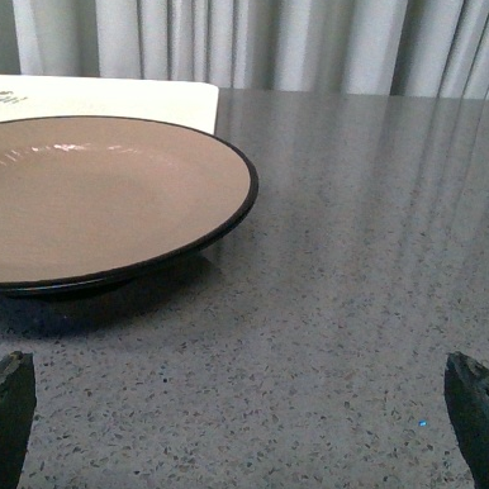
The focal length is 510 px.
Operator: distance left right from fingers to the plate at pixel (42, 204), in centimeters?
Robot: left: 10.0
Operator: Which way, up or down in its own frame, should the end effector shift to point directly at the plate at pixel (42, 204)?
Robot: down
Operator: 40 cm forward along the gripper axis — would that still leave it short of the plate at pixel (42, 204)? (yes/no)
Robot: no
